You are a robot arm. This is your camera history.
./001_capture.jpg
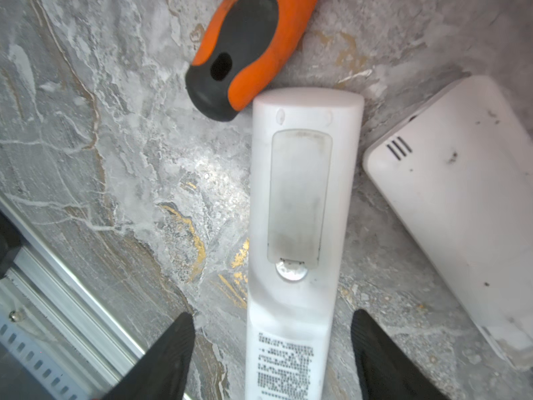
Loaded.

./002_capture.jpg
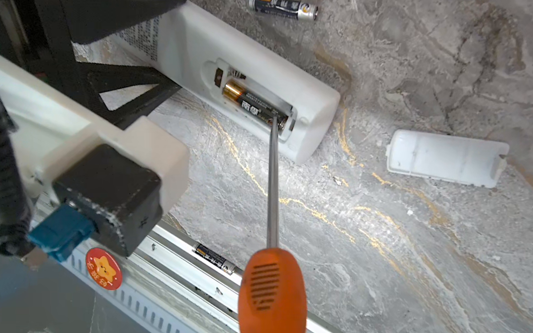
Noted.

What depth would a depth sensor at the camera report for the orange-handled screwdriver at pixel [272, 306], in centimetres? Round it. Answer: 8cm from the camera.
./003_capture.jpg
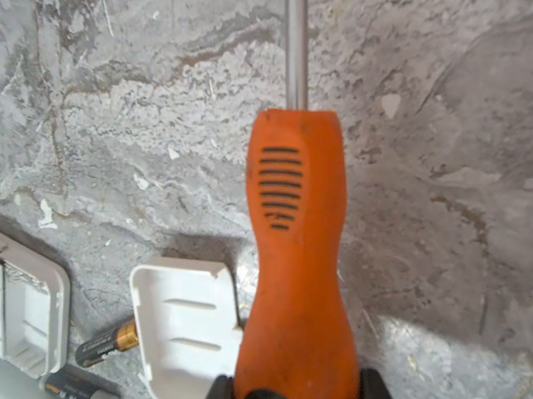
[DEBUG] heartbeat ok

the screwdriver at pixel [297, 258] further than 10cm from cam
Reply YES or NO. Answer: NO
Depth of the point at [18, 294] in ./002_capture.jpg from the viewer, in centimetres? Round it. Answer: Close to 42cm.
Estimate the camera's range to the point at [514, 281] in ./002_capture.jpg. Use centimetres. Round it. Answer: Somewhere near 18cm.
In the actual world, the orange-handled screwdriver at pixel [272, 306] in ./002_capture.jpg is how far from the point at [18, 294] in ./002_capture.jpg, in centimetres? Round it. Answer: About 51cm.
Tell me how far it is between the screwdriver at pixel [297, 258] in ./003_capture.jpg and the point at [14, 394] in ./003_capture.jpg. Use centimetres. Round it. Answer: Around 19cm, point to point.
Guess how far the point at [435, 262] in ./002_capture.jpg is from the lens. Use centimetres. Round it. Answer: Its depth is about 19cm.
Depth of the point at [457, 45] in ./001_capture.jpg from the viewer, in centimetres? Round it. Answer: 9cm or so.
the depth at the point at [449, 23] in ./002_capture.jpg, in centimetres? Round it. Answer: Close to 17cm.
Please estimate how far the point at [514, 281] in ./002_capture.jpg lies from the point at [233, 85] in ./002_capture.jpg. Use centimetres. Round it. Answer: About 21cm.
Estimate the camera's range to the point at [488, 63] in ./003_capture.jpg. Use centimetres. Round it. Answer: Roughly 9cm from the viewpoint.
